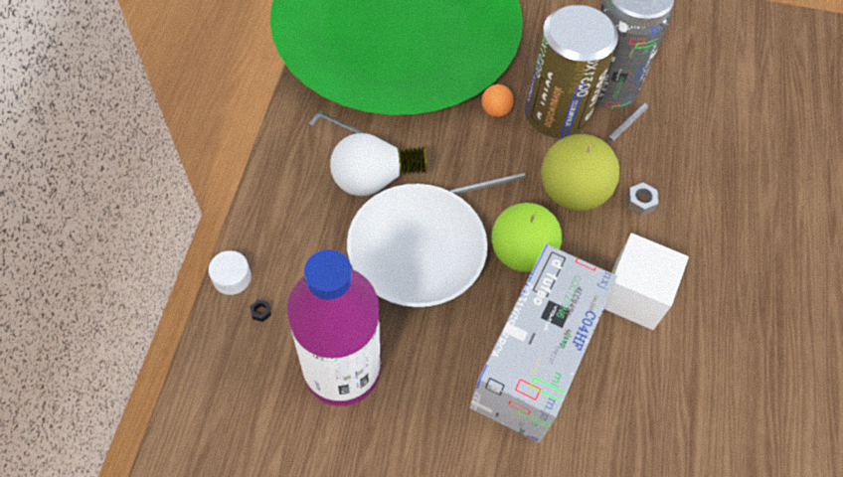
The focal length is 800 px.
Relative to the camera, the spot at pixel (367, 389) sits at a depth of 64.7 cm.
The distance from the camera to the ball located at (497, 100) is 78.3 cm.
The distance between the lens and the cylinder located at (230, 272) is 69.0 cm.
